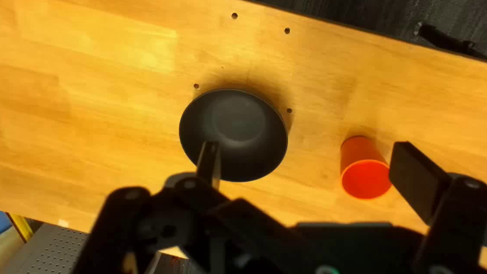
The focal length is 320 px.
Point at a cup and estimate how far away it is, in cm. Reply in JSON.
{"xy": [365, 168], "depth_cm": 52.0}
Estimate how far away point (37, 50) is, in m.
0.55
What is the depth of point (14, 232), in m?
1.40
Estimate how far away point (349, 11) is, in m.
1.21
